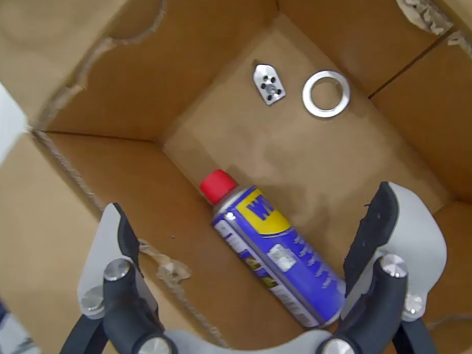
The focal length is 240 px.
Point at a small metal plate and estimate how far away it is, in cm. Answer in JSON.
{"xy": [266, 79], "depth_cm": 26.4}
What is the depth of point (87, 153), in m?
0.193
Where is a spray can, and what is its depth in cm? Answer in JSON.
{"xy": [262, 237], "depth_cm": 23.6}
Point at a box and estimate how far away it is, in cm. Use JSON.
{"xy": [128, 43], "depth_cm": 16.8}
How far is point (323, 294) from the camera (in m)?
0.235
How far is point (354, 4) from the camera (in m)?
0.163
